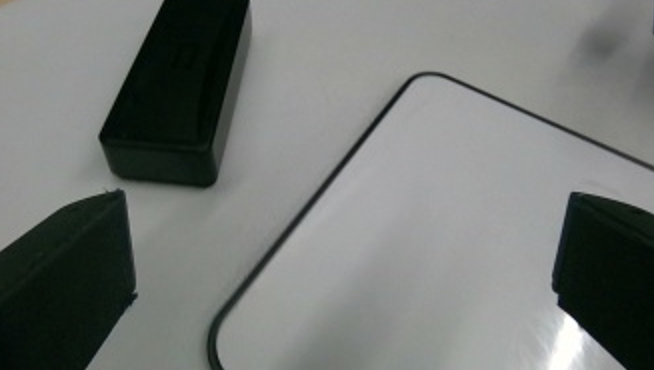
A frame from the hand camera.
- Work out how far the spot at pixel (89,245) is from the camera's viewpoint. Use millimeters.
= 71
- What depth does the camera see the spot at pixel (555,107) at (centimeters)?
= 26.4
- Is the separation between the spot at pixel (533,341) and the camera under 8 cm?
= No
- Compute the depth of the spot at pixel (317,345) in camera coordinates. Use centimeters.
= 16.4
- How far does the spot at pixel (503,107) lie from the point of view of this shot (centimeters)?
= 25.3
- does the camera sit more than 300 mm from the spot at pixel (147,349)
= No
